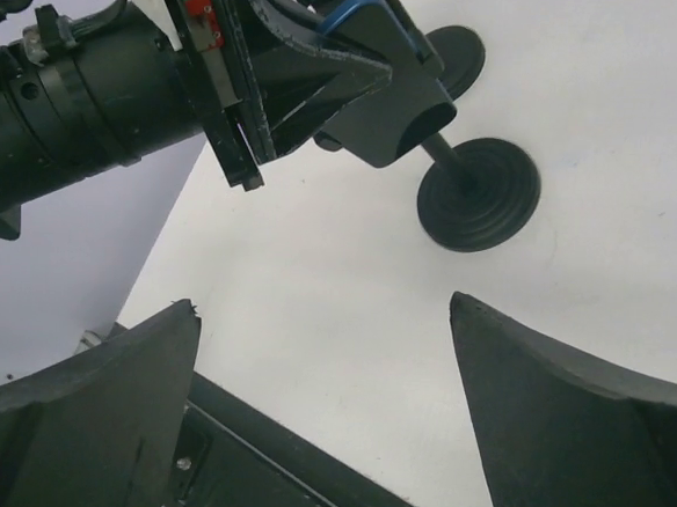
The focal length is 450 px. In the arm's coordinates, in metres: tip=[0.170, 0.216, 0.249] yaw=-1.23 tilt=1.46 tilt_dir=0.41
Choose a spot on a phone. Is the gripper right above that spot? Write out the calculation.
Phone: at (356, 9)
Going straight down, the gripper lands at: (516, 425)
Gap right in the image: about 0.023 m, ignoring height (the point only appears left of the landing spot because of the viewpoint)
Gap up in the image: about 0.140 m
Image right, in the arm's axes = (cos(yaw), sin(yaw)) = (cos(-1.23), sin(-1.23)) = (0.334, -0.942)
Image up, in the arm's axes = (-sin(yaw), cos(yaw)) = (0.942, 0.334)
Move = gap right * image right + gap up * image up = 0.023 * (0.334, -0.942) + 0.140 * (0.942, 0.334) = (0.140, 0.025) m
Goal = tip + move = (0.170, 0.216) + (0.140, 0.025) = (0.310, 0.241) m
Distance to move = sqrt(0.140^2 + 0.025^2) = 0.142 m
Lined up (within 0.02 m)? 0.142 >= 0.02, so no
